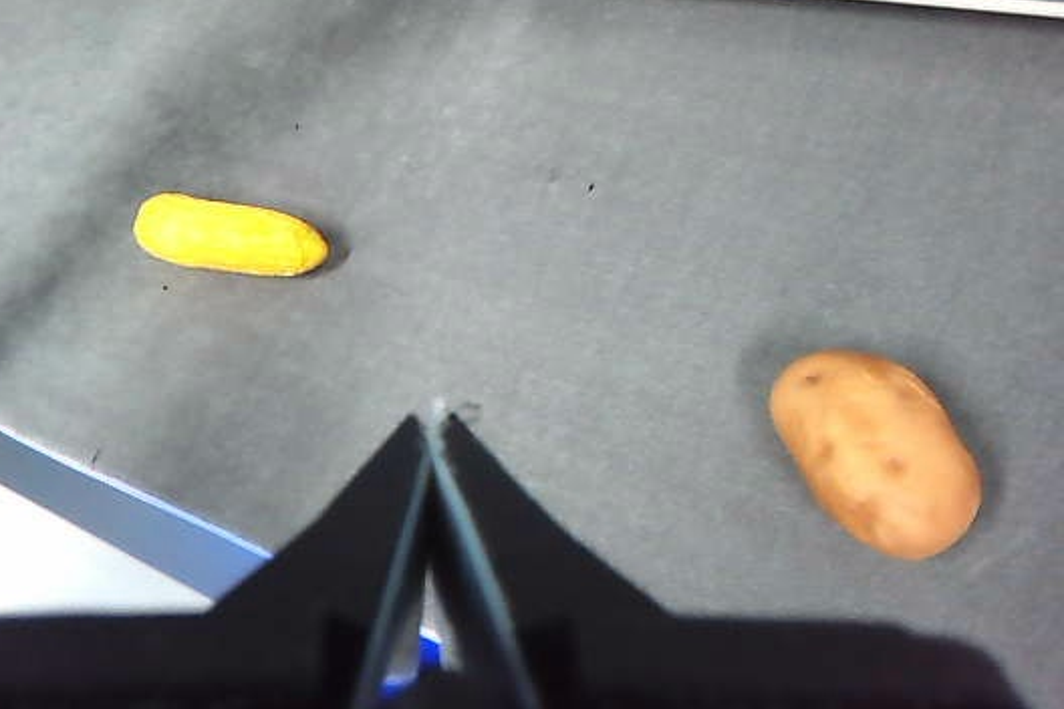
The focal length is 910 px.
<question>will need to grip the potato, how wide is it
A. 2.4 inches B. 1.2 inches C. 4.8 inches</question>
<answer>A</answer>
